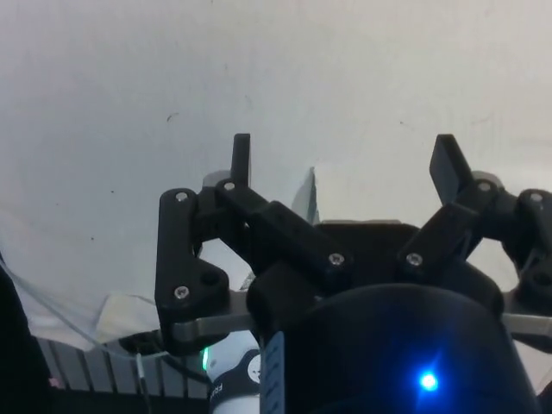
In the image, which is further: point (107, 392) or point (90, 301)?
point (107, 392)

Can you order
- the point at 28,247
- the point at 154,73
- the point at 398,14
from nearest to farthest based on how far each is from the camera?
the point at 398,14 < the point at 154,73 < the point at 28,247

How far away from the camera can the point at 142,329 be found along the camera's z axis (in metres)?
0.751

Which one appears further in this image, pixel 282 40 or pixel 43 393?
pixel 43 393

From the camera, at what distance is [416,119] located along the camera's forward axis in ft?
1.675

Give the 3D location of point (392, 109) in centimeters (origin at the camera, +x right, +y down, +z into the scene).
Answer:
(11.0, -10.3, 50.3)

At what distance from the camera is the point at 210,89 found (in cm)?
49.6

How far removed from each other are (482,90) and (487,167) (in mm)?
93

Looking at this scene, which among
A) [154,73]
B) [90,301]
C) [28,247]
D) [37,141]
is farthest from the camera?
[90,301]

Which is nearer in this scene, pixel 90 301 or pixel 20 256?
pixel 20 256

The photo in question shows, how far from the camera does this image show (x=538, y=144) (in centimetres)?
52.5

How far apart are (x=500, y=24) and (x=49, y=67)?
0.401 metres

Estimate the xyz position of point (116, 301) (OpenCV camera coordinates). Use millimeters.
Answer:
(-221, 116, 720)

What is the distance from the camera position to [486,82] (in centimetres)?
48.2

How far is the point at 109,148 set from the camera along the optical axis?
549mm

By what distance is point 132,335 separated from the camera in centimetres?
76.3

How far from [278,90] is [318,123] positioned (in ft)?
0.177

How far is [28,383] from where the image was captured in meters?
0.846

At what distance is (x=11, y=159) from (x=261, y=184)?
0.267 meters

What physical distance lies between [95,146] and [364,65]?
28.4 cm

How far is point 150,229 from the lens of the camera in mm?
629

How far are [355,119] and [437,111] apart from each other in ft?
0.253

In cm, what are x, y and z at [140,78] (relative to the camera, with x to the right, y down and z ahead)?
(-12.8, -12.9, 49.1)
